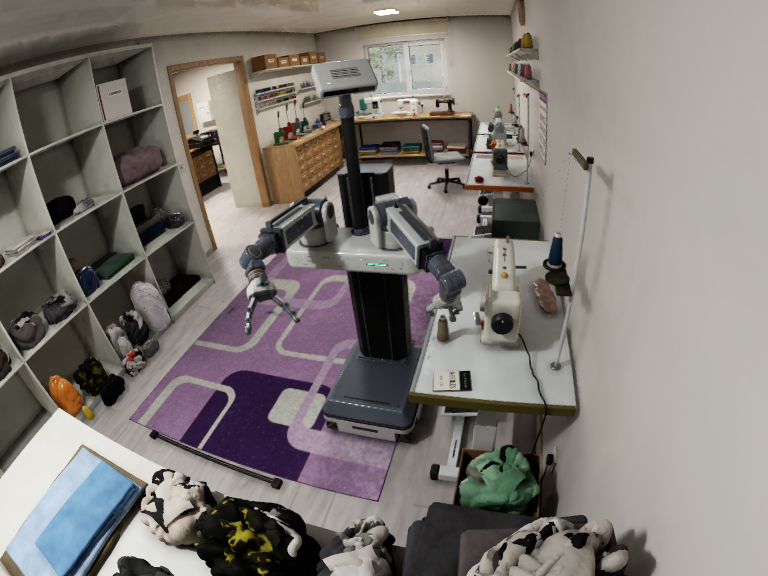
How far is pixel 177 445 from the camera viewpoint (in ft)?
6.341

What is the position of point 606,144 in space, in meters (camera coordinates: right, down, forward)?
(0.639, -0.412, 0.926)

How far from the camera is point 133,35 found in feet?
8.058

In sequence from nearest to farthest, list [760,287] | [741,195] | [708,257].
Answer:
[760,287], [741,195], [708,257]

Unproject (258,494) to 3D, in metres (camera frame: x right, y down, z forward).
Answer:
(-0.638, 1.049, 1.691)

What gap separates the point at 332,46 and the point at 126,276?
5393mm

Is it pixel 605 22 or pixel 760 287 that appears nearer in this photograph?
pixel 760 287

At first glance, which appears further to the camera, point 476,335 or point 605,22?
point 476,335

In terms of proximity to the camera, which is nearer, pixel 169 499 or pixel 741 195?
pixel 741 195

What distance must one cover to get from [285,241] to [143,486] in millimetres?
934

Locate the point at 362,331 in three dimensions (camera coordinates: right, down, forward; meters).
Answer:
(-0.112, 0.227, 2.000)

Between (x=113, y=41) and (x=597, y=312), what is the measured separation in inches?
160.07

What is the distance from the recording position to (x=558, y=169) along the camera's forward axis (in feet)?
5.865

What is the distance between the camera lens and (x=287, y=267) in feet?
12.077

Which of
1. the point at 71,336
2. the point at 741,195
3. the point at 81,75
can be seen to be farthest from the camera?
the point at 71,336

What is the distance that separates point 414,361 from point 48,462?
1.826m

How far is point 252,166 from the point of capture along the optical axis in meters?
5.075

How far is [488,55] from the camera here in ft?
17.733

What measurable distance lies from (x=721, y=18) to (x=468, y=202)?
14.729ft

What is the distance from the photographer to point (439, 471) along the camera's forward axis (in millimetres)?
1657

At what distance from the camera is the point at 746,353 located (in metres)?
0.306

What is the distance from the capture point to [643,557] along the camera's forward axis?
0.433 meters

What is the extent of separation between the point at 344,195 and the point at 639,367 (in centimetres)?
130.2
